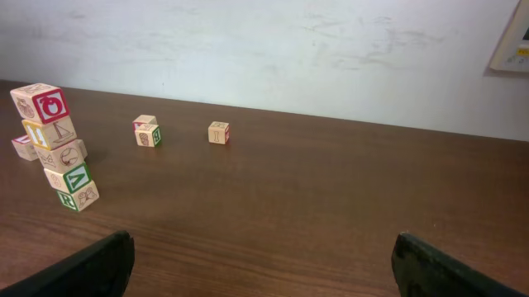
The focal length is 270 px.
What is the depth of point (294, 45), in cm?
55.7
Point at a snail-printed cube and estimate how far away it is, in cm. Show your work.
Pixel: (39, 100)
Opposite edges: (34, 84), (47, 123)
Size in the image = √((47 − 34)² + (123 − 84)²) = 41 px
Actual size ≈ 4.1 cm
Depth = focal length × actual size ÷ size in the image = 270 × 4.1 ÷ 41 = 27.0 cm
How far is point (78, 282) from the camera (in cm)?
6.8
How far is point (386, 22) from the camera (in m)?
0.510
